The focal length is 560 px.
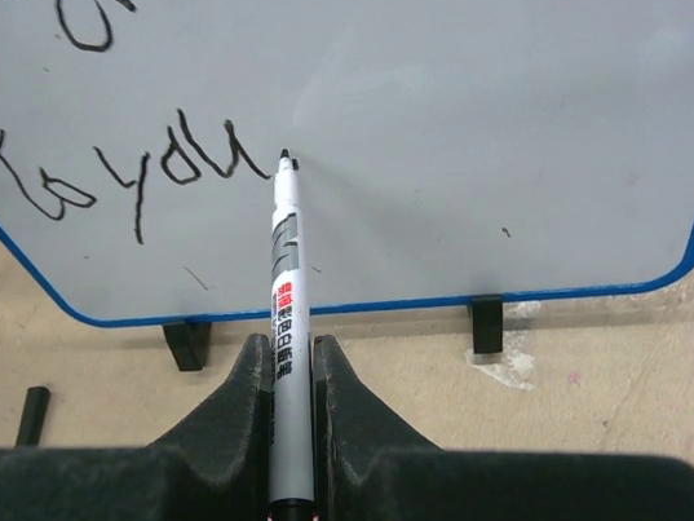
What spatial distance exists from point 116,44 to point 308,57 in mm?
63

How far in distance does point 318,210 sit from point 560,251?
9.8cm

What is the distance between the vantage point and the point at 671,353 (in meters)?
0.252

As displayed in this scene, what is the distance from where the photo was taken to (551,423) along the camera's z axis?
251mm

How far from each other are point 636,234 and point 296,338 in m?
0.153

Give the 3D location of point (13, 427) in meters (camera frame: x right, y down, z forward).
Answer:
(-0.196, 0.098, 0.309)

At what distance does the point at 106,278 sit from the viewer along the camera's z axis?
0.268 m

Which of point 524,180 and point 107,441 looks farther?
point 107,441

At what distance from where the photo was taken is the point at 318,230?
0.769 feet

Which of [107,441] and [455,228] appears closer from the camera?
[455,228]

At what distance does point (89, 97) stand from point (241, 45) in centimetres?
6.1

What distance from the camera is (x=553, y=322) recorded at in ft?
0.879

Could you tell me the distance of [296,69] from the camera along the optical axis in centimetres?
18.3

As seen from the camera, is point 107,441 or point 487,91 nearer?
point 487,91

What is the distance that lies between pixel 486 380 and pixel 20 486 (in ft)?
0.822

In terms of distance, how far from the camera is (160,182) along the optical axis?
22.2 cm

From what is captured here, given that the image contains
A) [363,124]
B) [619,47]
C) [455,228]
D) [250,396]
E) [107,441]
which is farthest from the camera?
[107,441]

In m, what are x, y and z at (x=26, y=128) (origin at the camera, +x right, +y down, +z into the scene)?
(-0.123, -0.051, 0.208)

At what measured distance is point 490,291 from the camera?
252mm

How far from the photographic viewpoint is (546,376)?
0.259m

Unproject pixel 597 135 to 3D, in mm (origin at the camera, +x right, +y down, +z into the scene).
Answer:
(82, -41, 193)

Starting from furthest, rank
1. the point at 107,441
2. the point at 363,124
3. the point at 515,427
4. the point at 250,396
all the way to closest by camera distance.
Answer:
the point at 107,441
the point at 515,427
the point at 363,124
the point at 250,396

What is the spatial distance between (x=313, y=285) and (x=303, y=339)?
12.5cm
